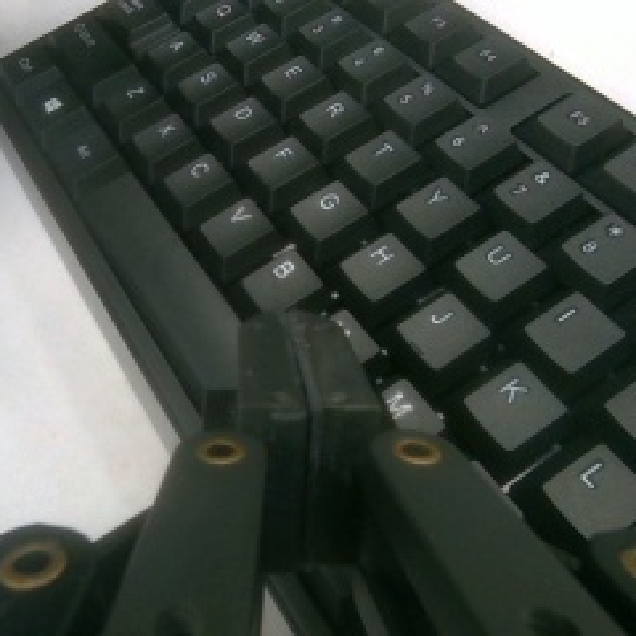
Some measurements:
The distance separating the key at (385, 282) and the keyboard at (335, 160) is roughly 39 millimeters.
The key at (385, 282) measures 17 millimeters across.
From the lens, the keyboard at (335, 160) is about 141 millimeters away.
